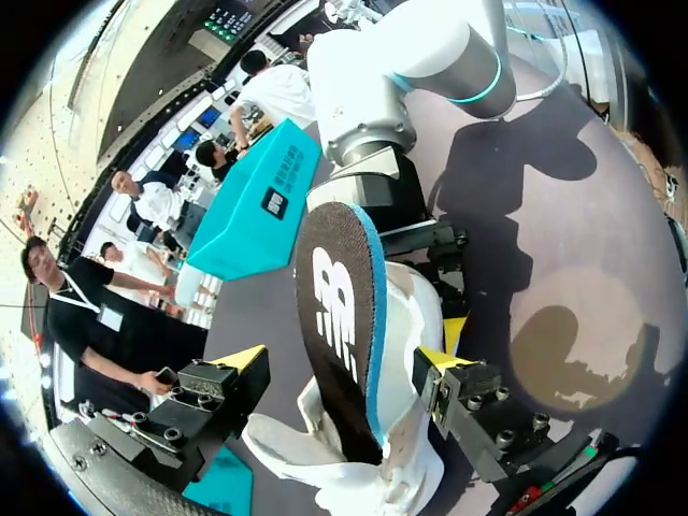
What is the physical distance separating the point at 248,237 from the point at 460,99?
0.370m

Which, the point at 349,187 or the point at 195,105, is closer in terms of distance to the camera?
the point at 349,187

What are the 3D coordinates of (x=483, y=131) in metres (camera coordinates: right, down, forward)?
(0.227, -0.212, 0.269)

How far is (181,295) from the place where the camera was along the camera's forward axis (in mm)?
1090

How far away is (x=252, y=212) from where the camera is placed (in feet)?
1.228

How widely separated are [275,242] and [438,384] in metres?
0.380

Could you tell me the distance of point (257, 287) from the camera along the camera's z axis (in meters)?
0.468

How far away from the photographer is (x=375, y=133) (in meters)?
0.173

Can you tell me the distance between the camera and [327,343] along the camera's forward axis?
11.0 centimetres

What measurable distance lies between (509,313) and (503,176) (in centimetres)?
17.6

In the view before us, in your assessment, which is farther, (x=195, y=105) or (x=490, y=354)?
(x=195, y=105)

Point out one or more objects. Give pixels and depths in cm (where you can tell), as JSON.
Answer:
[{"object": "insole", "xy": [335, 312], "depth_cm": 9.6}, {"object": "shoe", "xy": [403, 453]}]

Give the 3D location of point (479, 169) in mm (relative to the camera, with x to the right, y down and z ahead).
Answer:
(190, -129, 252)

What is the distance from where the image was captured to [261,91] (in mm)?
1044

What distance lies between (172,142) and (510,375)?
22.832ft

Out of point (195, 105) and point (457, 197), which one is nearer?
point (457, 197)

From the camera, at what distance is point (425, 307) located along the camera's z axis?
0.142m

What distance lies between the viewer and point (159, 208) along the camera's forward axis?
1327mm
